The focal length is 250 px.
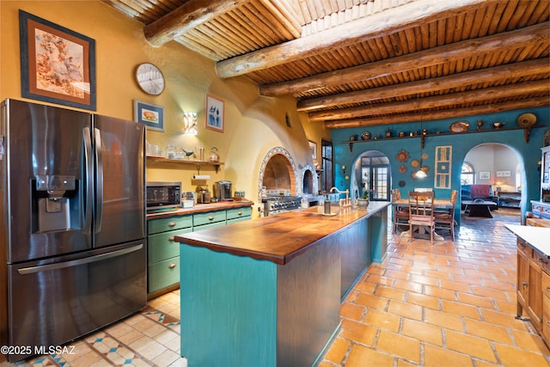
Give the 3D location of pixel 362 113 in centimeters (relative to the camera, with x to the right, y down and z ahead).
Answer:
(248, -201, 703)

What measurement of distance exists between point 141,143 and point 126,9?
1787 millimetres

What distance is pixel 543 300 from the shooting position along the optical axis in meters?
1.77

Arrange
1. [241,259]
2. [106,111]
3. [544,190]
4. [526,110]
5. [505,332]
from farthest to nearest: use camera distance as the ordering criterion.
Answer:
[526,110], [544,190], [106,111], [505,332], [241,259]

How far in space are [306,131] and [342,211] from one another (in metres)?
5.06

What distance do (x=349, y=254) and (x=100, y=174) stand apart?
2.59 m

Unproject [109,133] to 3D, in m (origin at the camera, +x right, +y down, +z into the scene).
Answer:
(-1.49, -0.45, 2.22)

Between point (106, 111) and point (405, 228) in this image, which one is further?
point (405, 228)

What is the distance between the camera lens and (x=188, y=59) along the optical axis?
3.78 m

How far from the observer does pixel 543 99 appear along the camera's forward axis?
5895 mm

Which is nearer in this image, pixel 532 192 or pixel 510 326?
pixel 510 326

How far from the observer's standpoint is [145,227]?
255 centimetres

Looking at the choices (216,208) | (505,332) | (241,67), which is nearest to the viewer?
(505,332)

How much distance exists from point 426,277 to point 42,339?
4050 mm

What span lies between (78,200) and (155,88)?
188cm

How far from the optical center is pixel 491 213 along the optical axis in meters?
9.62

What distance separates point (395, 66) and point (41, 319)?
17.3 feet

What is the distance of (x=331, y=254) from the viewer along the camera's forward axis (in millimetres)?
1964

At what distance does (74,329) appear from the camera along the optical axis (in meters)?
2.03

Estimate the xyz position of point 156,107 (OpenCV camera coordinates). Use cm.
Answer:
(-158, -101, 330)

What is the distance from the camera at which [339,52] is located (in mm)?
4090

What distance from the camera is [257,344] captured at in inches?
53.5
